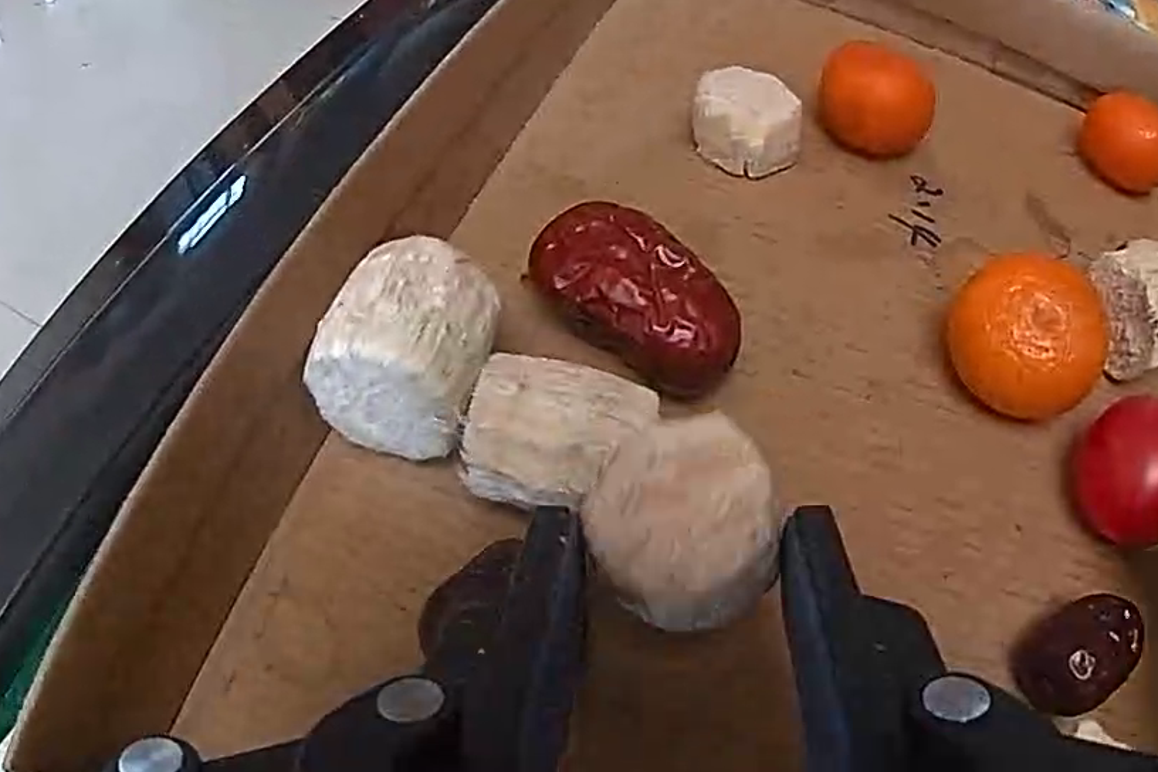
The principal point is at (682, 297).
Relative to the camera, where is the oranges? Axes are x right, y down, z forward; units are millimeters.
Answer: (69, 7, 167)
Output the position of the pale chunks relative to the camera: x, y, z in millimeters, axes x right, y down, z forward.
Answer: (-44, 9, 130)
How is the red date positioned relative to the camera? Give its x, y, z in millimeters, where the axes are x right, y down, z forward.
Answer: (-9, -1, 158)
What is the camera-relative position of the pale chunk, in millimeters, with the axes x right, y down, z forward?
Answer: (0, 32, 113)
